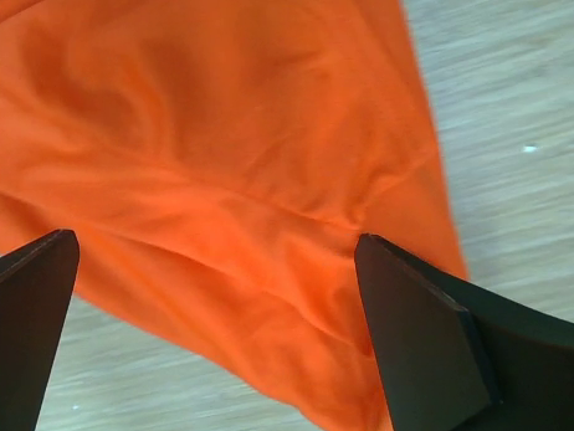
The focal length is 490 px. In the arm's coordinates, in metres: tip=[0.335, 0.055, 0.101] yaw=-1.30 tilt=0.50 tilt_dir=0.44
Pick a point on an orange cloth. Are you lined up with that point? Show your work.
Orange cloth: pixel (168, 73)
Spot straight below the gripper: (229, 170)
Offset right in the picture ≈ -0.026 m
Offset up in the picture ≈ 0.040 m
Picture right, in the arm's axes = (cos(yaw), sin(yaw)) = (cos(-1.30), sin(-1.30)) = (0.267, -0.964)
Picture up, in the arm's axes = (-sin(yaw), cos(yaw)) = (0.964, 0.267)
Move = offset right * picture right + offset up * picture up = -0.026 * (0.267, -0.964) + 0.040 * (0.964, 0.267) = (0.032, 0.036) m
New position = tip + move = (0.335, 0.055) + (0.032, 0.036) = (0.367, 0.091) m
Distance to move = sqrt(0.032^2 + 0.036^2) = 0.048 m
Lined up (within 0.02 m)? 0.048 >= 0.02, so no
